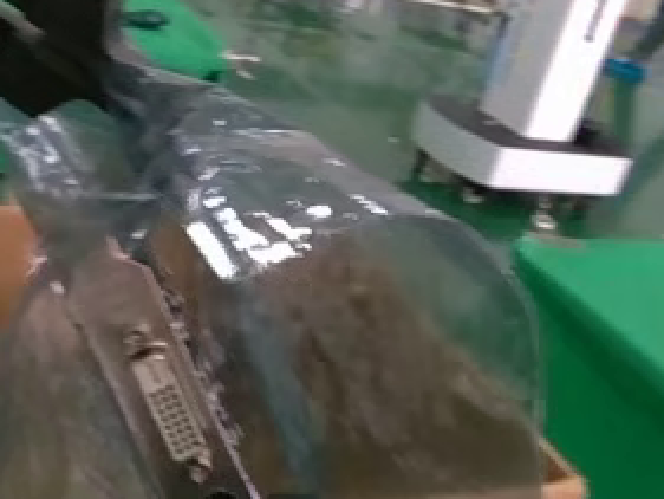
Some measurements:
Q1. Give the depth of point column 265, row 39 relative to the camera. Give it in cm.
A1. 452

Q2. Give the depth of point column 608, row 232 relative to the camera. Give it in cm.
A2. 336

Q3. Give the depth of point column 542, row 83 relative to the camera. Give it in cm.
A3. 310

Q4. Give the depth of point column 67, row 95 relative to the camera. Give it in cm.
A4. 21

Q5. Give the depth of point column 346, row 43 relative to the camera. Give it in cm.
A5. 486

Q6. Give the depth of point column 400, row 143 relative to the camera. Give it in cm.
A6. 365

